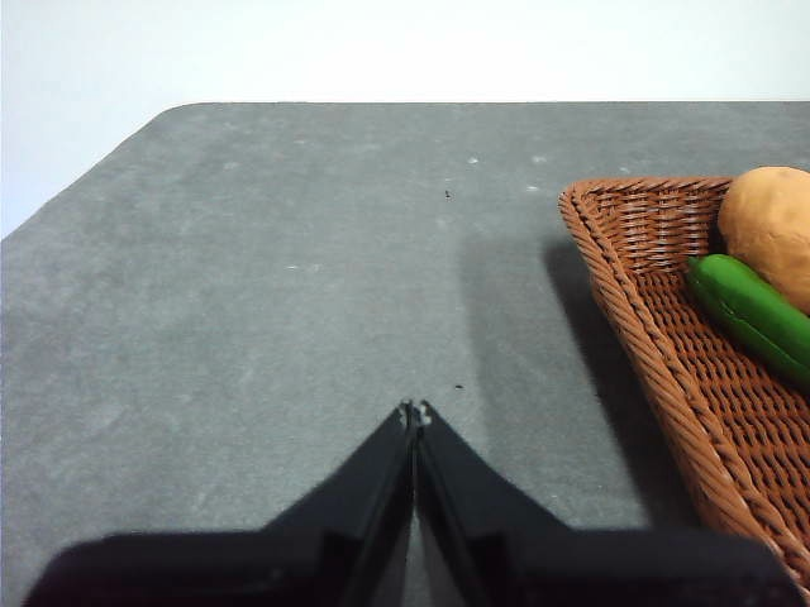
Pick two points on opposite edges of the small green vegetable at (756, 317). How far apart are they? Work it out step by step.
Actual size ~ 3.3 cm
Edges: (735, 343), (777, 292)
Apparent size = sqrt((777 - 735)**2 + (343 - 292)**2) = 66 px
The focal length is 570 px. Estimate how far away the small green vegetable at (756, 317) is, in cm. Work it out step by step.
Distance = focal length * actual size / apparent size = 570 * 3.3 / 66 = 28.5 cm
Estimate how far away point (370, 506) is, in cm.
8.5
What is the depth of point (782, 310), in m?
0.290
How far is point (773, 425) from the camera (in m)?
0.264
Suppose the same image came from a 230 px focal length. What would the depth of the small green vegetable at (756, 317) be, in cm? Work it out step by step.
Distance = focal length * actual size / apparent size = 230 * 3.3 / 66 = 11.5 cm
